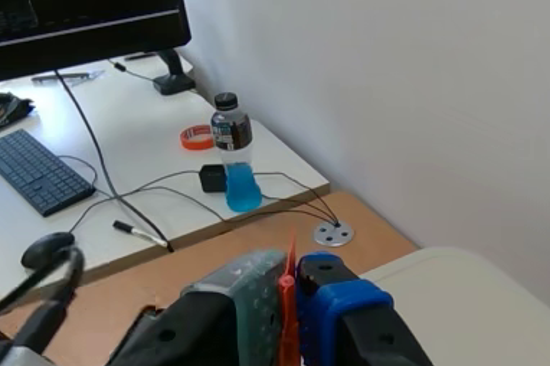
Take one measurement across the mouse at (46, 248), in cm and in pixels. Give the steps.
Physical size ≈ 9.3 cm
Opposite edges: (24, 265), (68, 232)
Size in the image = sqrt((68 - 24)^2 + (265 - 232)^2) = 55 px
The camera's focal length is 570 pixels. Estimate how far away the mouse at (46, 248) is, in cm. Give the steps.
Depth = focal length * physical size / size in the image = 570 * 9.3 / 55 = 96.4 cm
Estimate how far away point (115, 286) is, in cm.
93.9
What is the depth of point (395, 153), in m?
0.947
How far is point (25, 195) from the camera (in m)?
1.137
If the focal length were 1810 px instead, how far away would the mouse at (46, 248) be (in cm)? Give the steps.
Depth = focal length * physical size / size in the image = 1810 * 9.3 / 55 = 306.1 cm
